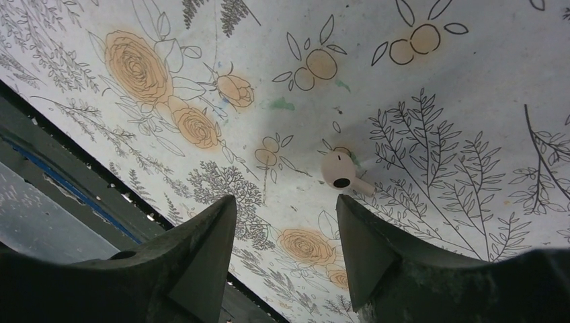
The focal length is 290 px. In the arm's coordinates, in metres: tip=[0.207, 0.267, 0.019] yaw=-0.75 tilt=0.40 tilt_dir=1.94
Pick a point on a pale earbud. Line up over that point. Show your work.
Pale earbud: pixel (338, 171)
Going straight down, the gripper lands at: (296, 181)
Error right in the image ~ 0.024 m
Error up in the image ~ 0.027 m
Image right, in the arm's axes = (cos(yaw), sin(yaw)) = (cos(-0.75), sin(-0.75)) = (0.732, -0.682)
Image up, in the arm's axes = (-sin(yaw), cos(yaw)) = (0.682, 0.732)
Move = error right * image right + error up * image up = 0.024 * (0.732, -0.682) + 0.027 * (0.682, 0.732) = (0.036, 0.003) m
Goal = tip + move = (0.207, 0.267) + (0.036, 0.003) = (0.243, 0.270) m
Length of the move = sqrt(0.036**2 + 0.003**2) = 0.036 m
Lined up already (within 0.02 m)? 0.036 >= 0.02, so no
